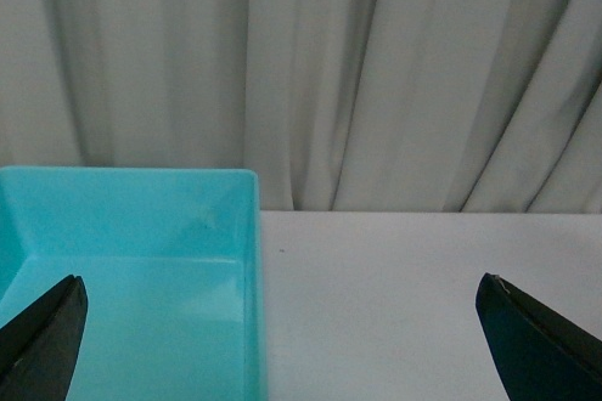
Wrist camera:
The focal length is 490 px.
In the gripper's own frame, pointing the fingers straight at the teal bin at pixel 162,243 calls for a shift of 7.5 centimeters to the left and 22.4 centimeters down.
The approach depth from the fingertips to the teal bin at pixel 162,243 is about 30.1 centimeters.
